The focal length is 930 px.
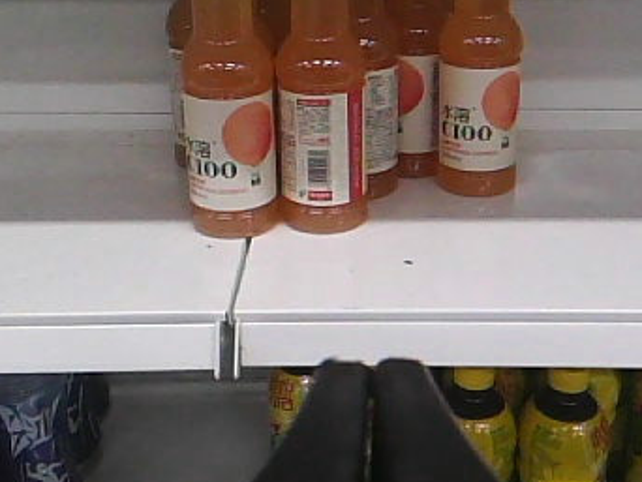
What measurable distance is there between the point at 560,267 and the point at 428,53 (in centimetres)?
20.7

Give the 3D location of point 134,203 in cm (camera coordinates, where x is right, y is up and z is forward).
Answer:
(-14.4, 2.9, 72.4)

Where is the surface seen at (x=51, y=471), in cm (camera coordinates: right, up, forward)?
(-22.6, -19.4, 81.2)

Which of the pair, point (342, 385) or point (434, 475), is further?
point (342, 385)

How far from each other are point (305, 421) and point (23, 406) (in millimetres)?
723

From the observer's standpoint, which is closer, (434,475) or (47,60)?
(434,475)

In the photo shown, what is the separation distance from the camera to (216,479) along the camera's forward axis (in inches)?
34.95

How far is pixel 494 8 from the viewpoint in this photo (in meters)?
0.673

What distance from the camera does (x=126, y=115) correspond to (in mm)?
872

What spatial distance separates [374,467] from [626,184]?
683 millimetres

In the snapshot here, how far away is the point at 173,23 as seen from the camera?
0.738m

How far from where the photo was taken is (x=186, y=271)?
0.626m

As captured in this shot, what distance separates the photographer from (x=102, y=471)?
900 millimetres

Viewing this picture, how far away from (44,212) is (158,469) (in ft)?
1.006

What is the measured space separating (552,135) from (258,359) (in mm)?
408

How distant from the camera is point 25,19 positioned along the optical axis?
0.843 metres

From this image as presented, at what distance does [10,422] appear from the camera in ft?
2.542

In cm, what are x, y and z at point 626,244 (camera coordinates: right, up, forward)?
(21.3, -0.3, 64.2)

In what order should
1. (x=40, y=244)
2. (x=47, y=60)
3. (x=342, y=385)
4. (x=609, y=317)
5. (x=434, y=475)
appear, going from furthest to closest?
(x=47, y=60)
(x=40, y=244)
(x=609, y=317)
(x=342, y=385)
(x=434, y=475)

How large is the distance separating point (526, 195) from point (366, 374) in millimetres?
629

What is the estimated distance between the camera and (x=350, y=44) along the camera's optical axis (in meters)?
0.624

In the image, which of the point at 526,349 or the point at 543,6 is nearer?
the point at 526,349

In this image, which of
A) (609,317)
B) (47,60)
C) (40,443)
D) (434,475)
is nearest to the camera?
(434,475)
